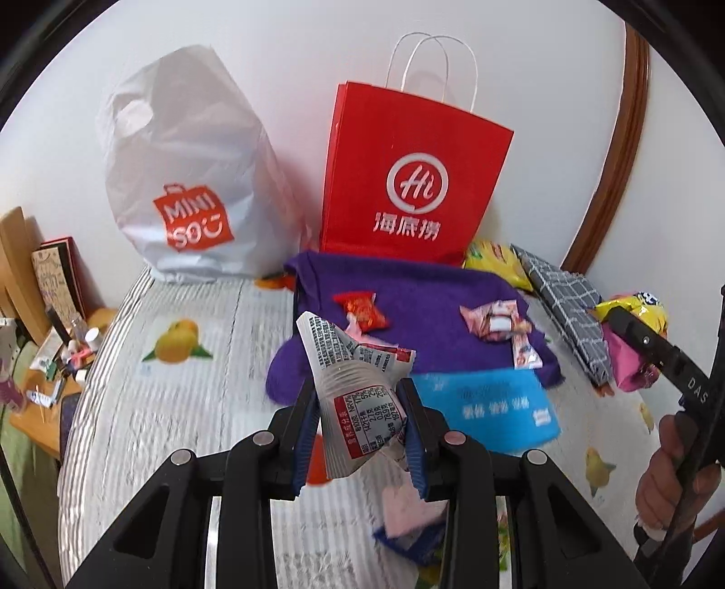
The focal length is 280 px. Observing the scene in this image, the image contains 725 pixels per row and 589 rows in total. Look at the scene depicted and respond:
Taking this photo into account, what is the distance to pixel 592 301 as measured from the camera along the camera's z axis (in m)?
0.487

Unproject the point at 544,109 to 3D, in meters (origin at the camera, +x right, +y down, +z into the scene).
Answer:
(0.373, -0.409, 0.345)

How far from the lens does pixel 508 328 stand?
30.9cm

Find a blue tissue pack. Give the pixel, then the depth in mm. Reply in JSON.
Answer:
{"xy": [490, 408], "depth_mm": 209}

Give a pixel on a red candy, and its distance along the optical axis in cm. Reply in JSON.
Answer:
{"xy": [363, 311], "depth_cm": 32.6}

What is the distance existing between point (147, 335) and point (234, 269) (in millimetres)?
144

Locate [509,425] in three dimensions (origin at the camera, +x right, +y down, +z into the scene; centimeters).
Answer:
(13.0, 9.5, 20.0)

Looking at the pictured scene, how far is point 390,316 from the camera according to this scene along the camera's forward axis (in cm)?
35.8

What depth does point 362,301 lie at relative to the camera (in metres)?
0.334

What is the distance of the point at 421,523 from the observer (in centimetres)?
15.1

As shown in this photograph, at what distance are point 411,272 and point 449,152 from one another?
0.185 meters

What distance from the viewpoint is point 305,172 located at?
1.326 ft

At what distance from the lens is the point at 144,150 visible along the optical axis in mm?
170

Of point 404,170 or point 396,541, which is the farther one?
point 404,170

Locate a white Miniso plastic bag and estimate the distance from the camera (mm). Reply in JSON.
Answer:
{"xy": [186, 181], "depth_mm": 229}

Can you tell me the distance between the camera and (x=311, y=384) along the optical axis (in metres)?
0.104

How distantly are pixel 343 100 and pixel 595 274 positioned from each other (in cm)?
74.1

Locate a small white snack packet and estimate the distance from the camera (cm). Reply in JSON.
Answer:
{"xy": [358, 399], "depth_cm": 9.3}

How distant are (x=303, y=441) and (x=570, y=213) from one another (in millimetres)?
771

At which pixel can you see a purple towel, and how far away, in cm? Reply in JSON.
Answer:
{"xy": [422, 299], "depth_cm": 39.6}

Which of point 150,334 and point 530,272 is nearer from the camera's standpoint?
point 150,334

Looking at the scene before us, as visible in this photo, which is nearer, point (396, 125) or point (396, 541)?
point (396, 541)

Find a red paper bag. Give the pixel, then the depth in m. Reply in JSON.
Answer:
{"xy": [413, 177], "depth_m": 0.322}
